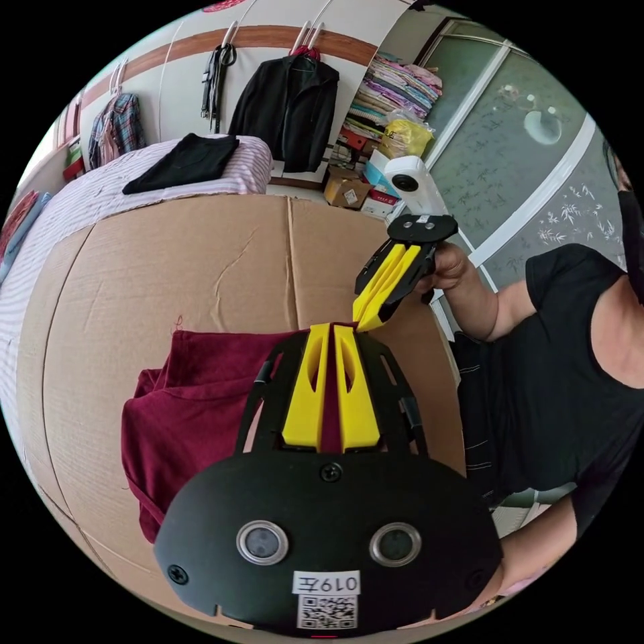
1. What's the range from the camera to the surface at <280, 223>? (in centimeters) Number only.
36.8
2. What's the range from the camera to the surface at <190, 343>? (in centimeters) Number only.
19.8
3. What's the range from the camera to the surface at <313, 190>? (in centimeters) Number only.
202.2
4. What's the range from the camera to the surface at <300, 293>? (in centimeters) Number only.
31.1
5. What's the range from the camera to the surface at <252, 308>? (in centimeters) Number only.
27.6
